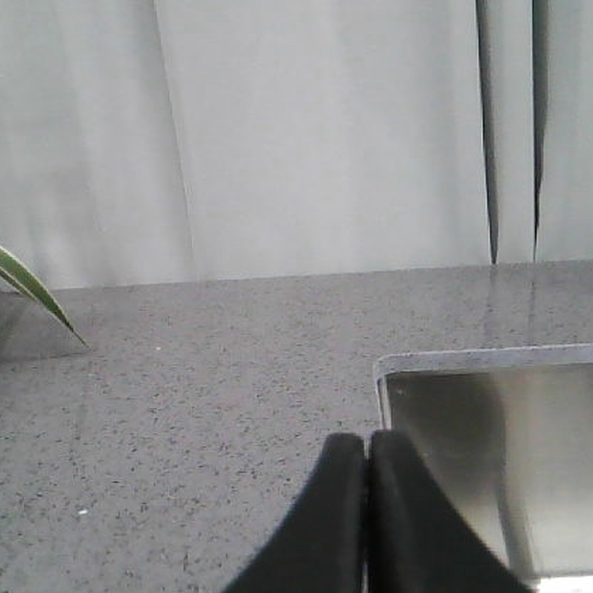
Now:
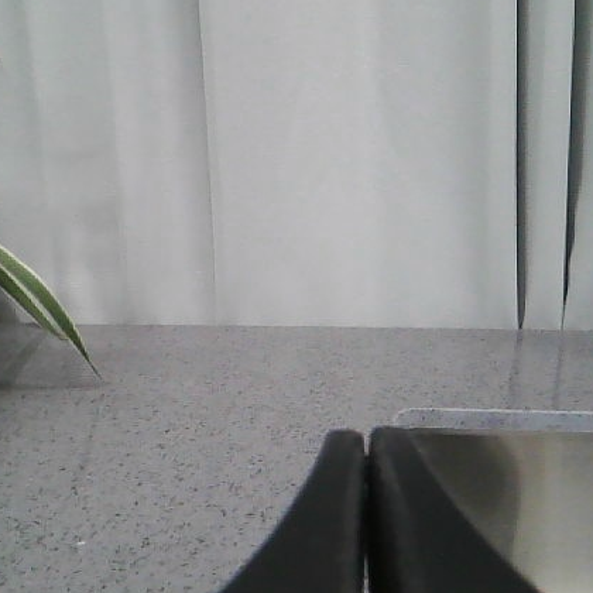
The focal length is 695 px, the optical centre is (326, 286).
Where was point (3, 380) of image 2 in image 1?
out of view
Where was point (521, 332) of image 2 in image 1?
[495, 267]
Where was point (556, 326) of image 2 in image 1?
[529, 259]
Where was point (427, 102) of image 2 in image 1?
[389, 43]
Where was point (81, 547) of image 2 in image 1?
[83, 515]
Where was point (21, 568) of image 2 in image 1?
[29, 540]
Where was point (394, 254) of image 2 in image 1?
[367, 199]
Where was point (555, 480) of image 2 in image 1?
[530, 411]
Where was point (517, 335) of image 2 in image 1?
[491, 271]
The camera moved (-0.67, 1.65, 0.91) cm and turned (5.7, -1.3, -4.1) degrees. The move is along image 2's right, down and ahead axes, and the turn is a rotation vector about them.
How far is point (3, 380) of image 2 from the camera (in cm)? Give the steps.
Same point in image 1: out of view, so can't triangulate
Depth by eye ≈ 51.5 cm
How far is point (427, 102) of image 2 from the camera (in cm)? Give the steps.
Same point in image 1: (389, 43)
Lens distortion: small
With the camera's turn undone = (389, 43) rotated by (-5.7, 1.3, 4.1) degrees = (417, 123)
Shift in y = 123 - 102 = 21 px
Pixels from centre = 123 - 286 = -163 px
Depth = (focal length · move down - pixels from centre · move ahead) / shift = (695 · 1.65 - (-163) · 0.91) / 21 = (1146.75 - (-148.33)) / 21 = 1295.08 / 21 = 61.7 cm
